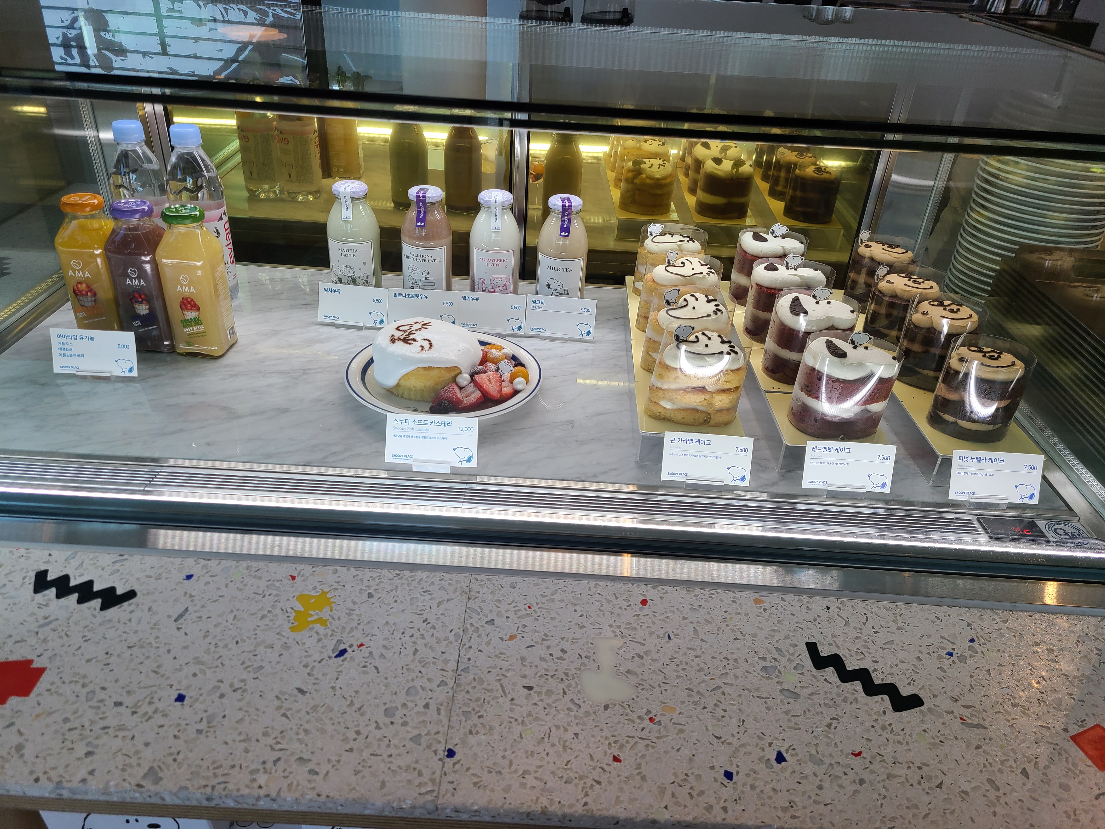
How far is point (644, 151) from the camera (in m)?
1.46
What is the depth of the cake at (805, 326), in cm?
91.0
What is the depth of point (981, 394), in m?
0.80
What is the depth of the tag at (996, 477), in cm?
79.3
